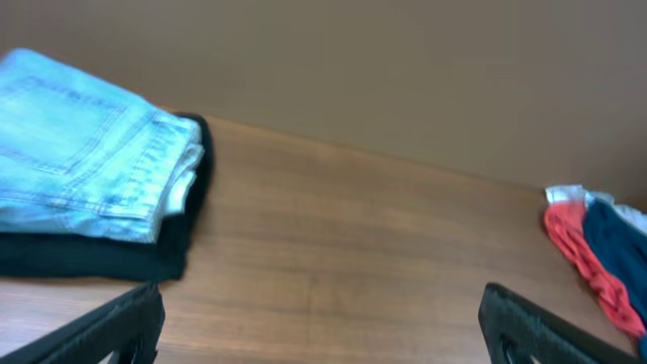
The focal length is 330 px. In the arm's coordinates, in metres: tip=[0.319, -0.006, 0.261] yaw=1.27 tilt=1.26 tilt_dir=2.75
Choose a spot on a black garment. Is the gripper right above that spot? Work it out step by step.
Black garment: at (36, 254)
Spot straight below the gripper: below the picture
Offset right in the picture ≈ -0.213 m
Offset up in the picture ≈ 0.127 m
Picture right, in the arm's axes = (cos(yaw), sin(yaw)) = (cos(1.27), sin(1.27)) = (0.296, 0.955)
Picture up, in the arm's axes = (-sin(yaw), cos(yaw)) = (-0.955, 0.296)
Move = offset right × picture right + offset up × picture up = -0.213 × (0.296, 0.955) + 0.127 × (-0.955, 0.296) = (-0.184, -0.166) m
New position = tip + move = (0.319, -0.006) + (-0.184, -0.166) = (0.135, -0.172) m
Distance to move = √((-0.184)² + (-0.166)²) = 0.248 m
Lined up (within 0.02 m)? 0.248 ≥ 0.02, so no
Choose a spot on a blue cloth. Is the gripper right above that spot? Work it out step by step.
Blue cloth: at (93, 146)
Spot straight below the gripper: below the picture
Offset right in the picture ≈ -0.212 m
Offset up in the picture ≈ 0.245 m
Picture right, in the arm's axes = (cos(yaw), sin(yaw)) = (cos(1.27), sin(1.27)) = (0.296, 0.955)
Picture up, in the arm's axes = (-sin(yaw), cos(yaw)) = (-0.955, 0.296)
Move = offset right × picture right + offset up × picture up = -0.212 × (0.296, 0.955) + 0.245 × (-0.955, 0.296) = (-0.297, -0.130) m
New position = tip + move = (0.319, -0.006) + (-0.297, -0.130) = (0.022, -0.136) m
Distance to move = √((-0.297)² + (-0.130)²) = 0.324 m
Lined up (within 0.02 m)? 0.324 ≥ 0.02, so no
